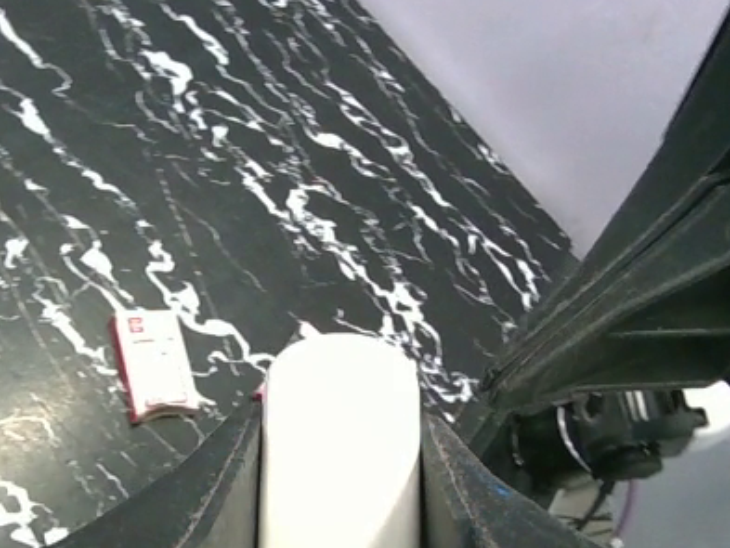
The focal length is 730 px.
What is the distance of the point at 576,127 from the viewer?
0.73 meters

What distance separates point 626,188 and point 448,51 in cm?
22.7

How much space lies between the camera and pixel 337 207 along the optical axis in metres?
0.60

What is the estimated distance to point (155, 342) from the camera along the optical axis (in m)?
0.44

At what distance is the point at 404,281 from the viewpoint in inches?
23.76

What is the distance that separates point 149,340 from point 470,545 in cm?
38.7

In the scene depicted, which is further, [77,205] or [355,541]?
[77,205]

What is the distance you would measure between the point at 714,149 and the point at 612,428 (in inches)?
12.55

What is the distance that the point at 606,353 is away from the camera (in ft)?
0.69

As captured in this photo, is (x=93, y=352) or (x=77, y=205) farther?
(x=77, y=205)

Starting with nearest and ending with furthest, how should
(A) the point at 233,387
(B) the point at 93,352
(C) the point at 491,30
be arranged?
(B) the point at 93,352, (A) the point at 233,387, (C) the point at 491,30

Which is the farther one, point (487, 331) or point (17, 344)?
point (487, 331)

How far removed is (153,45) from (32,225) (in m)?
0.20

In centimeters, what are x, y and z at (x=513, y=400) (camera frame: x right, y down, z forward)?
(4.2, 3.6, 20.6)

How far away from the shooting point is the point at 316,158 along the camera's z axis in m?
0.61

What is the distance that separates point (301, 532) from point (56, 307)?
14.27 inches

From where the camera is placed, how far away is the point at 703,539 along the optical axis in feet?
2.16

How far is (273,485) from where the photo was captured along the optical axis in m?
0.12

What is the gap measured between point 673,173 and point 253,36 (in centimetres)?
50.9

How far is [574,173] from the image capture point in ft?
2.47

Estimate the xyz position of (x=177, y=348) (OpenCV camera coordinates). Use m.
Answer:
(-0.117, 0.047, 0.449)

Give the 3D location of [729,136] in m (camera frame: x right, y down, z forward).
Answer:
(0.095, -0.036, 0.194)

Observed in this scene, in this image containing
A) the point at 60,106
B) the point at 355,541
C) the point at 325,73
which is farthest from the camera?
the point at 325,73
